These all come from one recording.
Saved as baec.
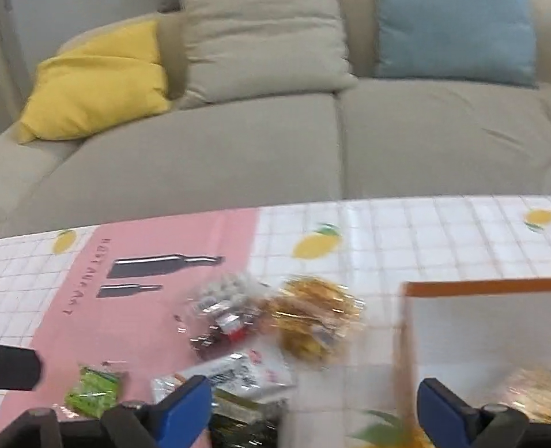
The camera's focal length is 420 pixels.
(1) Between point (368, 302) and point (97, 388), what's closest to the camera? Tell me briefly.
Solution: Point (97, 388) is closest.
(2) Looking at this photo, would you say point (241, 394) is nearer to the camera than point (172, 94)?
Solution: yes
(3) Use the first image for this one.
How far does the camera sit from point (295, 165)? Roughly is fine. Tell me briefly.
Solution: Maybe 765 millimeters.
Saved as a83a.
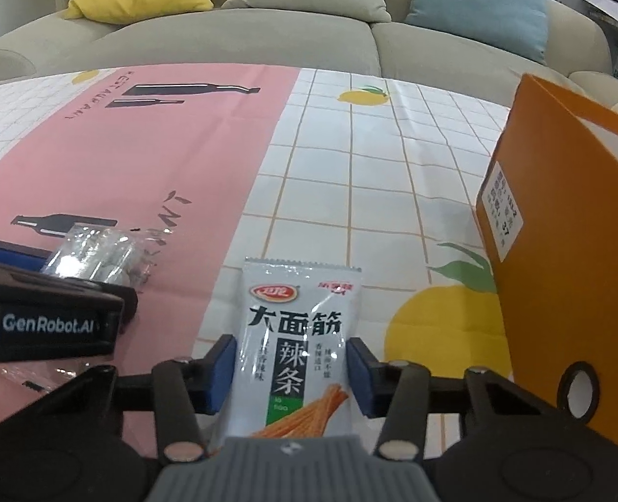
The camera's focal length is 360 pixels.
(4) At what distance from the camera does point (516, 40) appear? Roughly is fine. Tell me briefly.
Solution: Estimated at 813 millimeters.
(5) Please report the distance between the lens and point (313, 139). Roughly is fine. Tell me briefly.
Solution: Around 316 millimeters.
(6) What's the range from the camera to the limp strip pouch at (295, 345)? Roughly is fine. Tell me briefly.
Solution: Looks like 141 millimeters.
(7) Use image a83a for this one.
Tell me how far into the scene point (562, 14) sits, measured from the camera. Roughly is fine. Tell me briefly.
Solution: The depth is 869 millimeters.
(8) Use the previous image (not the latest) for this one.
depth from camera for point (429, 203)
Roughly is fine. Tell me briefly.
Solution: Around 613 millimeters.
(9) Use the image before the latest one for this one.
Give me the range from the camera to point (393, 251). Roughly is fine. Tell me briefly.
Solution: I'd say 536 millimeters.
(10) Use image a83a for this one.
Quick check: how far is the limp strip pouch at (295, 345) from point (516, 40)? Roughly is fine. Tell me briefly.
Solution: Roughly 1117 millimeters.
